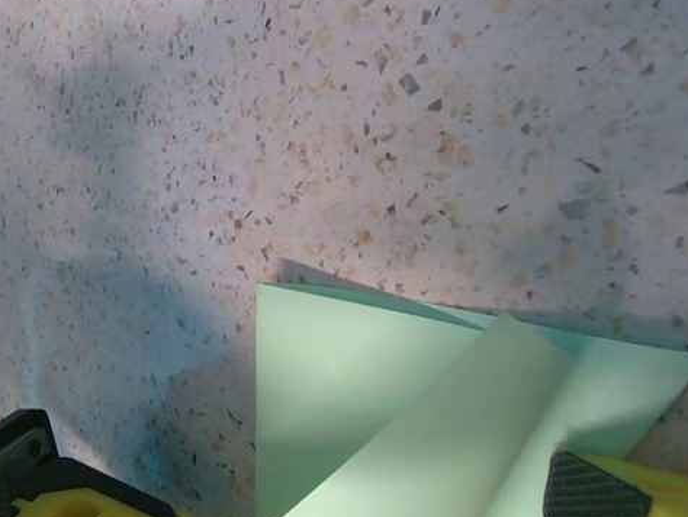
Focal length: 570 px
fingertip move to the pale mint-green paper plane	right: 26 millimetres, up: 1 millimetre, forward: 15 millimetres
